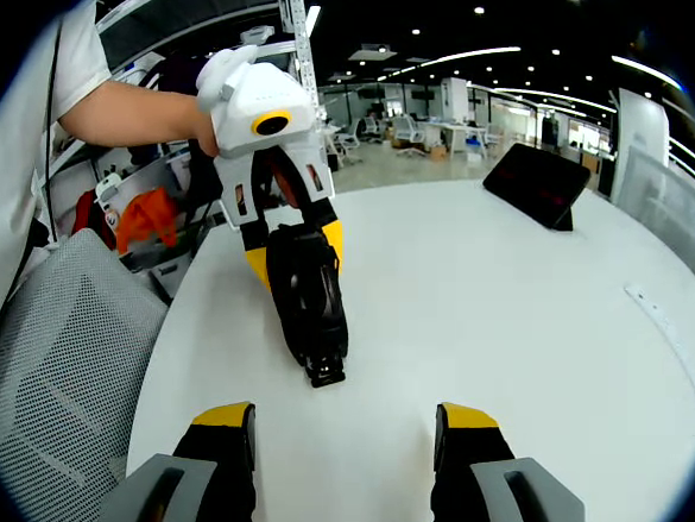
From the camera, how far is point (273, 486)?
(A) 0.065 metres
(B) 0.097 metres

(B) 0.097 metres

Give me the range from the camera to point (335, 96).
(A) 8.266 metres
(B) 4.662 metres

(B) 4.662 metres

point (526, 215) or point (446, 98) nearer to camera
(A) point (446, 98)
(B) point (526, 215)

(B) point (526, 215)

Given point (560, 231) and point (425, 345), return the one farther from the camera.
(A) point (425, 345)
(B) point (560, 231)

(B) point (560, 231)

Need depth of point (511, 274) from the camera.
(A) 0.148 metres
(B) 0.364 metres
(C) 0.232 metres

(C) 0.232 metres

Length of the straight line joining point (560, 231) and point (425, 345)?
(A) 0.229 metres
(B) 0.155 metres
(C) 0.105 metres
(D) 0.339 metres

(D) 0.339 metres

